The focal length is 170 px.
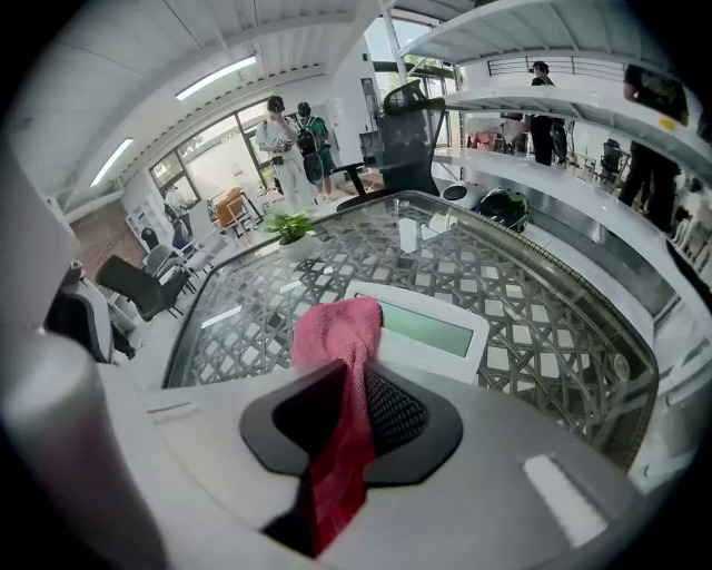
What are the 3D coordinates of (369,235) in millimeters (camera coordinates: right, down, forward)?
(26, -86, 333)

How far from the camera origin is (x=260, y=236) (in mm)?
2521

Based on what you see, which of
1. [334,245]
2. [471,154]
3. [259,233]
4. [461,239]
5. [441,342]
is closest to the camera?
[441,342]

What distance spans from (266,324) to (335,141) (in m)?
4.319

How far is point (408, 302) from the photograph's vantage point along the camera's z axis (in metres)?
0.129

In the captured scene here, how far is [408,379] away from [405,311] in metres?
0.055

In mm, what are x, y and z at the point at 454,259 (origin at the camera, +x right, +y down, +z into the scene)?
(146, -26, 229)

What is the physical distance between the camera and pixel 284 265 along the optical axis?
0.323 metres

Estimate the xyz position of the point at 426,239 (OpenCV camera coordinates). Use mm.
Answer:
(123, -67, 280)

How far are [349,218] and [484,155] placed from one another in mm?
1298

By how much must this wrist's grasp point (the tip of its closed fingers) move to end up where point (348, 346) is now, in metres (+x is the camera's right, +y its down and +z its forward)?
(0.001, -0.006, 0.002)

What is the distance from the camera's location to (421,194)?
0.417m

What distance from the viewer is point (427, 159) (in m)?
0.784

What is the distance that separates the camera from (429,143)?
733 millimetres

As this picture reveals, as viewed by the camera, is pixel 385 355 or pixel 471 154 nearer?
pixel 385 355

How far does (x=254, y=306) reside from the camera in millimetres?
254

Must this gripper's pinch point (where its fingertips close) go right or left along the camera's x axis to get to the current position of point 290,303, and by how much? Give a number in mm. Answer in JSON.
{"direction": "left", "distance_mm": 94}

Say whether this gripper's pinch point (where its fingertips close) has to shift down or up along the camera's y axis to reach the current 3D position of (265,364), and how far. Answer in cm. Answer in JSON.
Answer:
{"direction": "down", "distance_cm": 5.2}

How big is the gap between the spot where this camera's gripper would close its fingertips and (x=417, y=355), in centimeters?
5.1

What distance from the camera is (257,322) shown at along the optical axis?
0.227 meters

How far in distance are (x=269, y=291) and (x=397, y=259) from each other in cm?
22.5

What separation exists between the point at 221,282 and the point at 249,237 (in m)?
2.902

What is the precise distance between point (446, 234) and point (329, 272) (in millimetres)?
220

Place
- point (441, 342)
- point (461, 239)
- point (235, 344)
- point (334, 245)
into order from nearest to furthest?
point (441, 342), point (235, 344), point (461, 239), point (334, 245)

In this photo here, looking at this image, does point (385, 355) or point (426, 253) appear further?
point (426, 253)

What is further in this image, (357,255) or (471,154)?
(471,154)

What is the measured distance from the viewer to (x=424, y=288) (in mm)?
207
